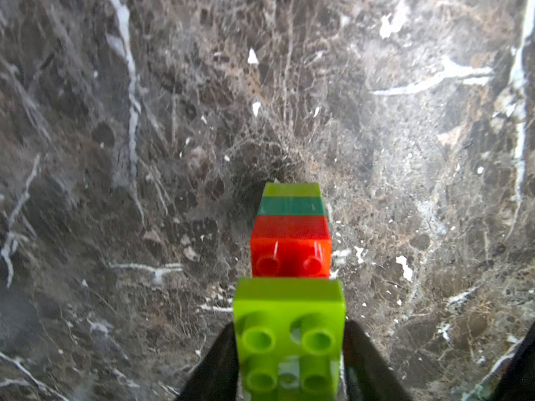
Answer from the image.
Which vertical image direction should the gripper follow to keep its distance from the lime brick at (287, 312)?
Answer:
Down
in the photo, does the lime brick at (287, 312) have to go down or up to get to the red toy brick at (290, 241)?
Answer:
Up
